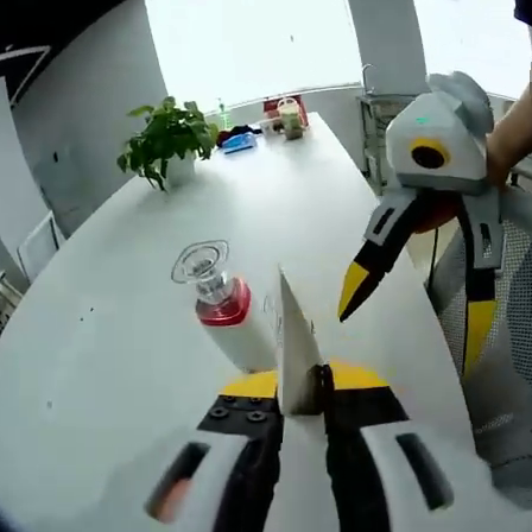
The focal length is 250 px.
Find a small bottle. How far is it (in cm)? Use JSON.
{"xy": [228, 311], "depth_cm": 16.6}
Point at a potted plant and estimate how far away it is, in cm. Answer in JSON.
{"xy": [159, 152], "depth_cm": 71.3}
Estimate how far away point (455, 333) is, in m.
0.239
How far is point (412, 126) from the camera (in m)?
0.128
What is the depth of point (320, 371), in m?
0.101
